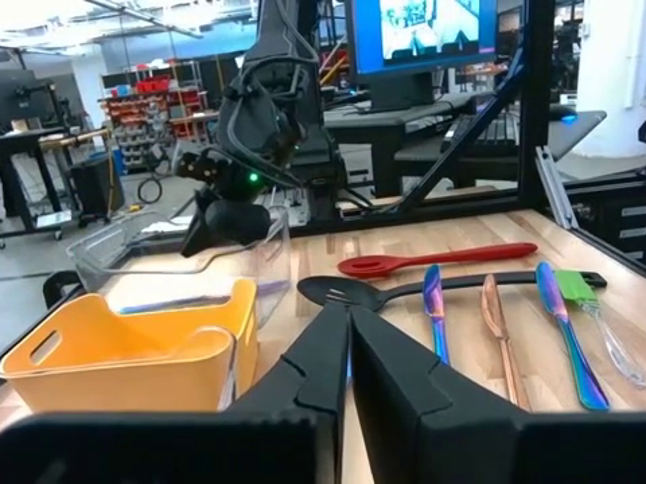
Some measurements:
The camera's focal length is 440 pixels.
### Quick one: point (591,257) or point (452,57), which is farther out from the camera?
Point (452,57) is more distant.

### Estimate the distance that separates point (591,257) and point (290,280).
My estimate is 38 centimeters.

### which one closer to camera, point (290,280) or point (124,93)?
Point (290,280) is closest.

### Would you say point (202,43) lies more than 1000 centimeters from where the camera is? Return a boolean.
false

